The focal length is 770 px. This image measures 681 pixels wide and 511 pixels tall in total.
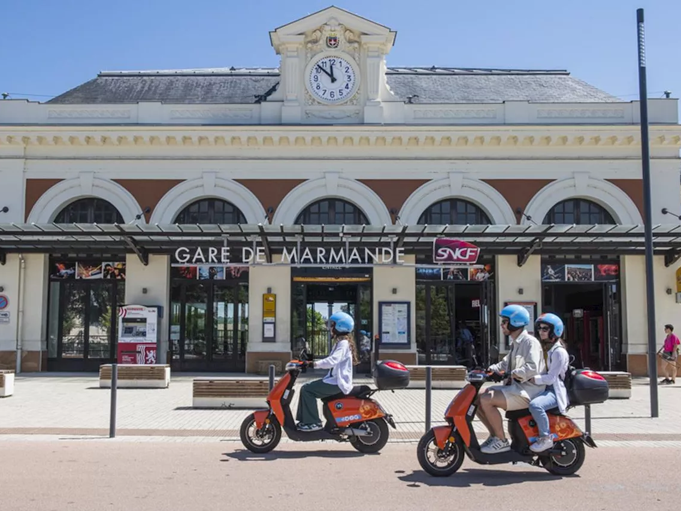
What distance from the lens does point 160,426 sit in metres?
11.7

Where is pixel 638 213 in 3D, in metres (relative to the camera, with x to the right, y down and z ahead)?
(8.65, -1.22, 22.37)

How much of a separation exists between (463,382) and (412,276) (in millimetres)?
4751

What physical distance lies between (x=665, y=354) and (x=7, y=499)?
1743 cm

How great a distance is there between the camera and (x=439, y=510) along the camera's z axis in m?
6.56

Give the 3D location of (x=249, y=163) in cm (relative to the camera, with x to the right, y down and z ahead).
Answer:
(-269, -271, 2265)

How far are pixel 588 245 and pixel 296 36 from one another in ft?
34.2

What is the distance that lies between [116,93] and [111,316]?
7.55 meters

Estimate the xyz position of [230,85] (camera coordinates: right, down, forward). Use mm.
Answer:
(-3706, -5750, 25918)

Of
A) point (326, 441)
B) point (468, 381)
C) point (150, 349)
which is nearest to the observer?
point (468, 381)

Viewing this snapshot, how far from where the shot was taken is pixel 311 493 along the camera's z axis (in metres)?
7.15

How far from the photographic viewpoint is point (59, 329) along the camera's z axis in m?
22.9

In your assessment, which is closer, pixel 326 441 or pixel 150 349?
pixel 326 441

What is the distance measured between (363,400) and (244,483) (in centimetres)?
213

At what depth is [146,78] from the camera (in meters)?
26.2

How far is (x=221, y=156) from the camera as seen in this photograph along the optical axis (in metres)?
22.7

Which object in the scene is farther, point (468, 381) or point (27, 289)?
point (27, 289)

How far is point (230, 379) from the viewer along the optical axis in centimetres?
1390

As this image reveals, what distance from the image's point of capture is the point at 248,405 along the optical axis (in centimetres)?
1379

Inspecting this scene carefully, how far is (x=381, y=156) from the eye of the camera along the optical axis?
892 inches

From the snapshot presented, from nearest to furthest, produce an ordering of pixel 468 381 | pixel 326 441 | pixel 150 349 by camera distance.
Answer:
1. pixel 468 381
2. pixel 326 441
3. pixel 150 349

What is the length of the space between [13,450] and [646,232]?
10.8 meters
